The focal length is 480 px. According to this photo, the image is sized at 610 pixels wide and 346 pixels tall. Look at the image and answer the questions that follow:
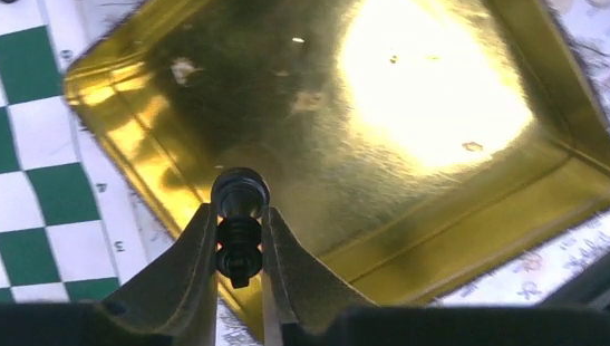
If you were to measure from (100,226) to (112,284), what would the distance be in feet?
0.124

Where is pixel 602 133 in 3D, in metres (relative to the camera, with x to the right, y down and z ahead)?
(0.114, -0.016, 0.198)

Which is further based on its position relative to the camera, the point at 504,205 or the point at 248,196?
the point at 504,205

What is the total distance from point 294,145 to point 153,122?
73 mm

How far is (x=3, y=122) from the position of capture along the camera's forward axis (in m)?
0.249

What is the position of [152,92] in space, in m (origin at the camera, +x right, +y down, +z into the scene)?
(-0.079, -0.042, 0.238)

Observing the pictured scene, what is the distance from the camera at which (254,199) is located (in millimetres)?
161

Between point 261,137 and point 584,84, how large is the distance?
5.46 inches

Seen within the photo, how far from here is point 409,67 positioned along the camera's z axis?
0.231 metres

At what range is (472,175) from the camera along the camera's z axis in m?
0.247

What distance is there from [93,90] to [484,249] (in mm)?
187

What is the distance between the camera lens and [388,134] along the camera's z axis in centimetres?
24.2

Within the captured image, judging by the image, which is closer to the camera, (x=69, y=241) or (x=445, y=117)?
(x=445, y=117)

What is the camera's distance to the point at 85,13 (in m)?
0.231

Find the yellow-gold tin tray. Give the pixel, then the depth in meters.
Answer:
(489,26), 0.224 meters

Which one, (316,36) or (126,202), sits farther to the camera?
(126,202)

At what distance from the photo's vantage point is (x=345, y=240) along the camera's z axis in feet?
0.853

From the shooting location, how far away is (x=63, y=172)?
25.7 centimetres
